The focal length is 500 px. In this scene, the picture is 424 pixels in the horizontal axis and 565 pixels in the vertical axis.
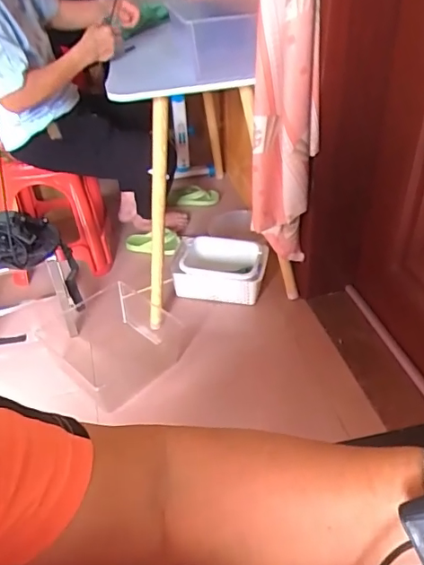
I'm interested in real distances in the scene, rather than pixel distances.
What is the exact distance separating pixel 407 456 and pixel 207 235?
1458 millimetres

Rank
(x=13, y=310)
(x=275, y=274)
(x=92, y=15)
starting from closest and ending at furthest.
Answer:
(x=92, y=15)
(x=13, y=310)
(x=275, y=274)

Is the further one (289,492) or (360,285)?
(360,285)

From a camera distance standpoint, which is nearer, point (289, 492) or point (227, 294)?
point (289, 492)

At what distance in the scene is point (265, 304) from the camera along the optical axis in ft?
5.41

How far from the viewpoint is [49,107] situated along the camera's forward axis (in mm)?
1268

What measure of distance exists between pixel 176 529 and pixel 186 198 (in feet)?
6.03

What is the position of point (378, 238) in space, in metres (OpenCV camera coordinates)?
(0.488, -0.130, 1.446)

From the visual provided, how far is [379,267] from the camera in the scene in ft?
5.00

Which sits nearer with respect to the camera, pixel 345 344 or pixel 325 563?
pixel 325 563

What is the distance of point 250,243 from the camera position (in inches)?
66.47

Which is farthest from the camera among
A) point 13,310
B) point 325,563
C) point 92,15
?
point 13,310

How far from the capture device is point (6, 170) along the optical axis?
1.45 m

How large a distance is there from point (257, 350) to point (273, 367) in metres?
0.08

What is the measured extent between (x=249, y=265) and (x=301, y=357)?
1.165 ft

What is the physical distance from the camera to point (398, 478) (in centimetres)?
29.7

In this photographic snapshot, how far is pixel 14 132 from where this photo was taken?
52.23 inches

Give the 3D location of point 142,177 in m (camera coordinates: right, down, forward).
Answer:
(-0.224, -0.339, 1.597)

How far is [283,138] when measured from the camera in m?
1.21

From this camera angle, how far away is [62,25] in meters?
1.45

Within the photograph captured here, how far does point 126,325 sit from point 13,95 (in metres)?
0.70

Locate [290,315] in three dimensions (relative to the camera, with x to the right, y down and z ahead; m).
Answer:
(0.255, 0.106, 1.611)

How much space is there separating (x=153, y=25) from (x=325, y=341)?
106.4cm
